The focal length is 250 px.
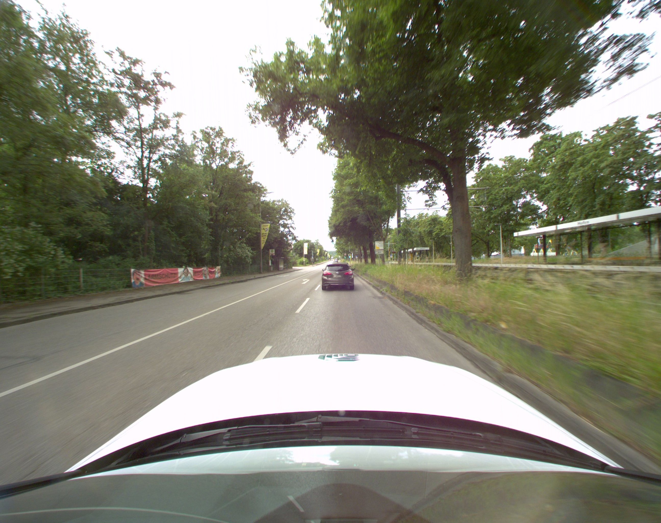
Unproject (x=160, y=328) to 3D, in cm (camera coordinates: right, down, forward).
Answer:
(-413, 159, 584)

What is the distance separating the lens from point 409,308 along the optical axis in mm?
7122

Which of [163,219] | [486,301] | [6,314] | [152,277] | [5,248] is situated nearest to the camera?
[486,301]

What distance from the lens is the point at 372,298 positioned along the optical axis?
33.4 ft

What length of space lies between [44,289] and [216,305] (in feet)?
22.4

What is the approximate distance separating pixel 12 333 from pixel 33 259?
5608mm

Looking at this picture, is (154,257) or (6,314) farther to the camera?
(154,257)

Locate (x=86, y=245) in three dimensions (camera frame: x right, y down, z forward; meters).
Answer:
(-15.10, -0.85, 15.03)

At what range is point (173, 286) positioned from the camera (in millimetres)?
15480

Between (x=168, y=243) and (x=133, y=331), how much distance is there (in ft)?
44.8

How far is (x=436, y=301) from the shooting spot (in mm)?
6449

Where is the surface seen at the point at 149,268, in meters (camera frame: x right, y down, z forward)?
(-11.81, 0.52, 15.70)

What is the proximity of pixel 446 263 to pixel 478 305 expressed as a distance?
20.7ft

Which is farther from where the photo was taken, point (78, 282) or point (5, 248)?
point (78, 282)

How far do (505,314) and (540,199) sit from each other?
26.7m

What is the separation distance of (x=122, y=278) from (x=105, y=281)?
1.72 m

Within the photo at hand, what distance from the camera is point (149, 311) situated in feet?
26.4

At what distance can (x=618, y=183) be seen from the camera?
637 inches

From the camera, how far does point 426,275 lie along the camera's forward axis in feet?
32.5

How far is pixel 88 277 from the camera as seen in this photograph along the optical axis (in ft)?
38.6

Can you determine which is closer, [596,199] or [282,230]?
[596,199]

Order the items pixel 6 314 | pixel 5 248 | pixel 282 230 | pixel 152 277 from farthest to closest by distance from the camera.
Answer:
pixel 282 230 → pixel 152 277 → pixel 5 248 → pixel 6 314

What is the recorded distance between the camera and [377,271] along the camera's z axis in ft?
55.7
